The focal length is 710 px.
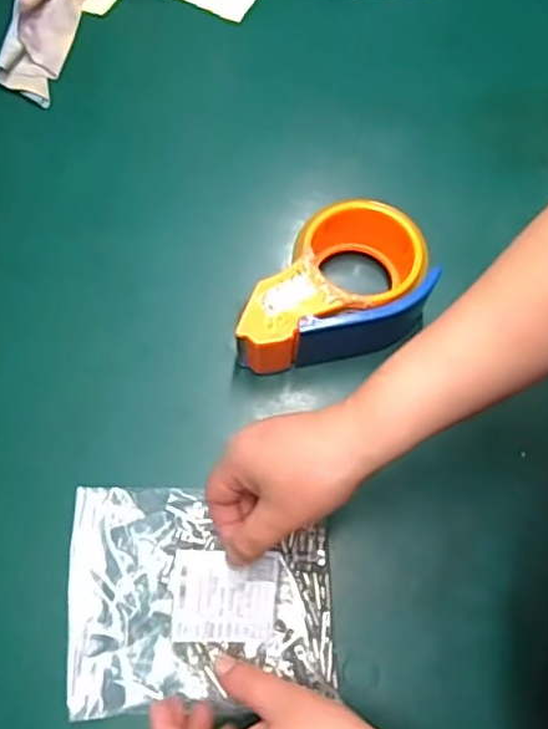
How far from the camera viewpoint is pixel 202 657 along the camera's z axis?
1.477 feet

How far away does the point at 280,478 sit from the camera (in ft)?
1.259

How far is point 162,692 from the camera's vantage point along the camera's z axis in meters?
0.436

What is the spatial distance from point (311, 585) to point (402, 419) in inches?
5.89

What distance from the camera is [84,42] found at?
2.022ft

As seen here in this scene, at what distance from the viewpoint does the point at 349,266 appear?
55.5cm

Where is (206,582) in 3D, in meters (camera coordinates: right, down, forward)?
(-0.042, 0.134, 0.424)

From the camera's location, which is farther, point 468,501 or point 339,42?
point 339,42

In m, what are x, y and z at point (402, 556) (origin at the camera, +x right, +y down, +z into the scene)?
(0.084, 0.130, 0.477)

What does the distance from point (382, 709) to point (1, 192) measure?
47.5 centimetres

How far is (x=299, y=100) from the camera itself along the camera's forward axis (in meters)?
0.613

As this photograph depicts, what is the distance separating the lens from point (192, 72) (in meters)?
0.612

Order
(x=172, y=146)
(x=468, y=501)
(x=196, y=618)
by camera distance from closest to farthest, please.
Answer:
(x=196, y=618), (x=468, y=501), (x=172, y=146)

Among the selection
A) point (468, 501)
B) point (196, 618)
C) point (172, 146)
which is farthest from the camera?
point (172, 146)

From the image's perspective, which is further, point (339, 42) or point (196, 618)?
point (339, 42)

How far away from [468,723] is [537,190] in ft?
1.266

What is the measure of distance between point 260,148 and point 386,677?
0.409m

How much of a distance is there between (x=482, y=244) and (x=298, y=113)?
0.185 meters

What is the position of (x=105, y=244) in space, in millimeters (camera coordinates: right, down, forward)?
(-136, -94, 566)

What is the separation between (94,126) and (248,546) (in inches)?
14.96

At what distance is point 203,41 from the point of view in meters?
0.621

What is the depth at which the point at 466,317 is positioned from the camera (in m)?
0.357
